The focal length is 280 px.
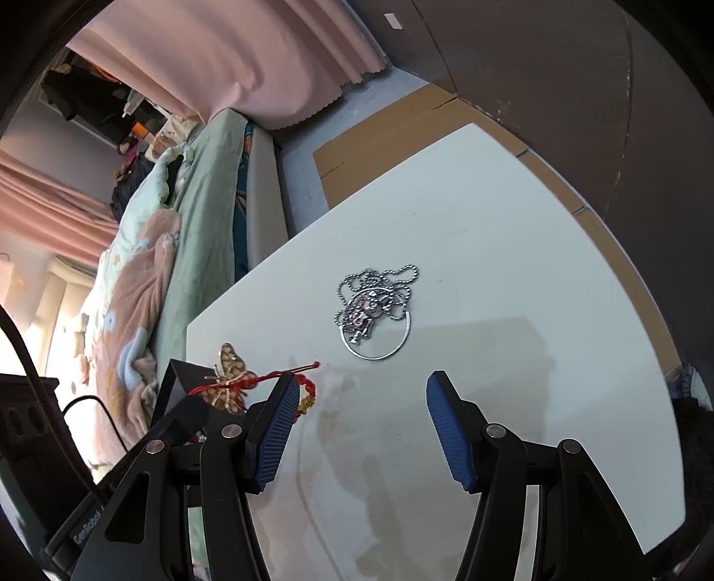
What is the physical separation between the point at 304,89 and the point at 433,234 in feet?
4.52

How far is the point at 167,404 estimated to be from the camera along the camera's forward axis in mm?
241

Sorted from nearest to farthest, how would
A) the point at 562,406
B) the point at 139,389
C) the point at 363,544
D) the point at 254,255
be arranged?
the point at 562,406 < the point at 363,544 < the point at 139,389 < the point at 254,255

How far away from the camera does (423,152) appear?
0.22m

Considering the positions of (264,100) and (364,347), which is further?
(264,100)

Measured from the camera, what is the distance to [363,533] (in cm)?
14.7

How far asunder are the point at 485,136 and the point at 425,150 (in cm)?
5.9

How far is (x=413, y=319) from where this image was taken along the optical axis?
0.18m

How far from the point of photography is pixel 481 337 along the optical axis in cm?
15.3

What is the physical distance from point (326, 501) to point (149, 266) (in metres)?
0.64

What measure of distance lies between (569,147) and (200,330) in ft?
2.73

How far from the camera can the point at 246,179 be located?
0.82 meters

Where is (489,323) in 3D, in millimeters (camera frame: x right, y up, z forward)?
(77, -9, 153)

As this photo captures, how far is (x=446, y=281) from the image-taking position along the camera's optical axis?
0.18m

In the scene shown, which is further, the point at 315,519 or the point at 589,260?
the point at 315,519

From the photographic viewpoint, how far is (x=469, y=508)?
12.3 cm

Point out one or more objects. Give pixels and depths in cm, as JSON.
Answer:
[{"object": "white table", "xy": [513, 250], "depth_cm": 15.5}]

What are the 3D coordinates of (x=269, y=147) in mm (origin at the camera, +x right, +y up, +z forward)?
(-456, 800, 1150)
